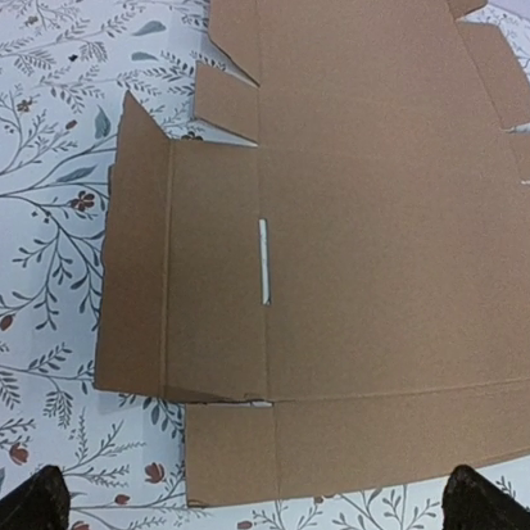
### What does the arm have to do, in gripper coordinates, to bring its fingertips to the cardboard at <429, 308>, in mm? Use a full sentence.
The fingertips will meet the cardboard at <429, 308> after a gripper-frame move of 122 mm to the right, 59 mm down and 194 mm forward.

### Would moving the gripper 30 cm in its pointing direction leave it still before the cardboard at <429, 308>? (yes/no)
no

